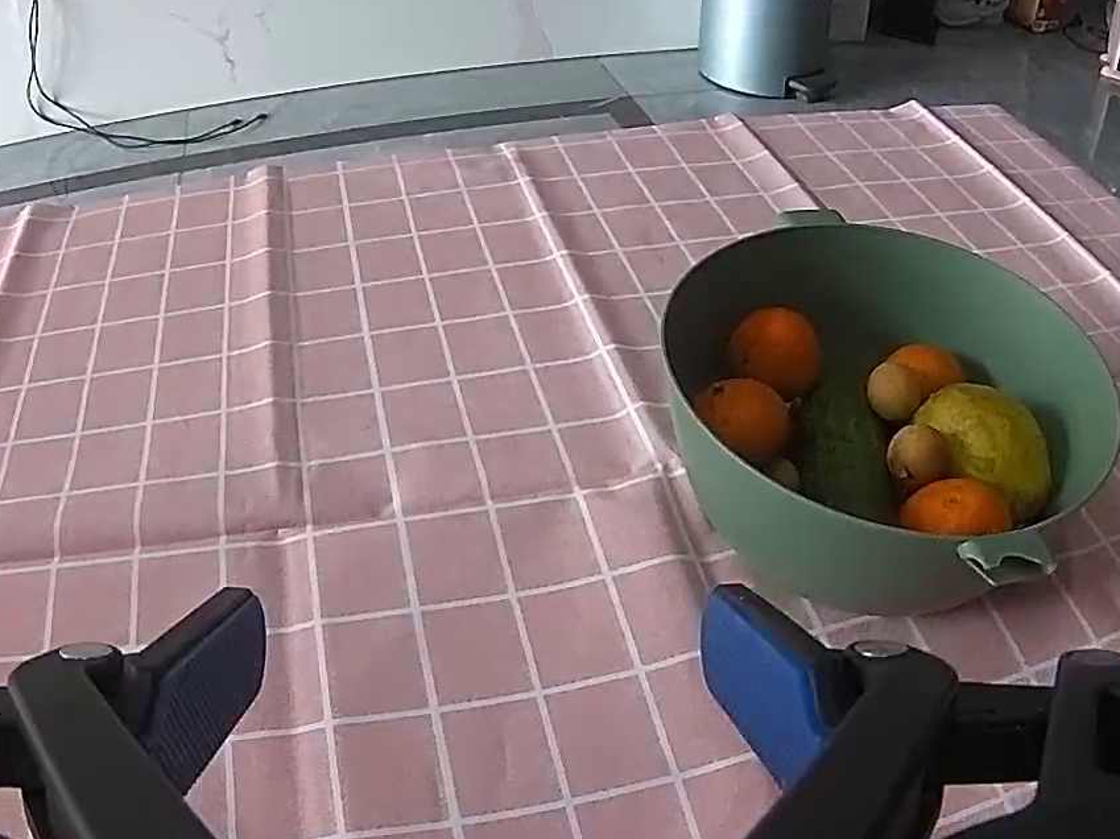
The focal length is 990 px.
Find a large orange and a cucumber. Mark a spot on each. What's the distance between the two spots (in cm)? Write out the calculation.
Large orange: pixel (773, 343), depth ≈ 41.5 cm
Cucumber: pixel (839, 433), depth ≈ 38.4 cm
Gap in the image plane ≈ 4.2 cm
Depth gap = 41.5 - 38.4 = 3.1 cm
Straight-line distance = √(gap in the image plane² + depth gap²) = √(4.2² + 3.1²) = 5.2 cm
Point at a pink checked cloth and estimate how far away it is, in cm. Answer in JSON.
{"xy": [377, 397], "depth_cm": 47.7}
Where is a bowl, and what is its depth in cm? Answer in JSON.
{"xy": [875, 290], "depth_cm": 44.3}
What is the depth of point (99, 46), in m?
1.616
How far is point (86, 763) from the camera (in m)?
0.077
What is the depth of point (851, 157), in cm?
65.9
